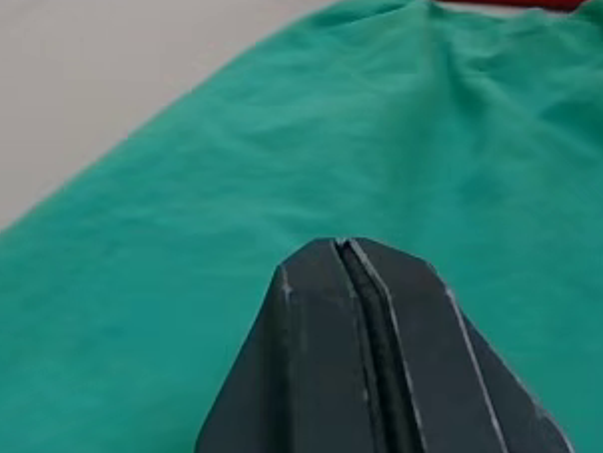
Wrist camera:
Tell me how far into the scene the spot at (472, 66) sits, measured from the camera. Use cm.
29.7cm

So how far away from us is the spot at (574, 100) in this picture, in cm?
26.3cm

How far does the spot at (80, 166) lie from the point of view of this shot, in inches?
10.3in

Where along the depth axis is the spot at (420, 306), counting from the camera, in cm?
7.5cm

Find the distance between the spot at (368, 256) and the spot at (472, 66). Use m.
0.230m

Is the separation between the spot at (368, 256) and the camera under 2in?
no

